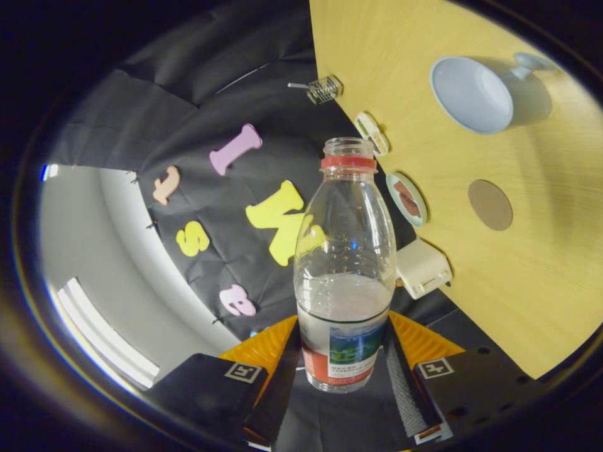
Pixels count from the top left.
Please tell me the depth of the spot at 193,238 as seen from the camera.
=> approx. 116.9cm
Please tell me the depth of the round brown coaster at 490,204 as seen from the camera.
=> approx. 22.7cm
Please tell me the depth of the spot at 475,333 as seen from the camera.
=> approx. 55.9cm
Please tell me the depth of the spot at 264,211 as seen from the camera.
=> approx. 95.9cm
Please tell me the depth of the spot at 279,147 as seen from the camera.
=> approx. 86.2cm
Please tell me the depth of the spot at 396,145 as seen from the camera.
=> approx. 47.5cm
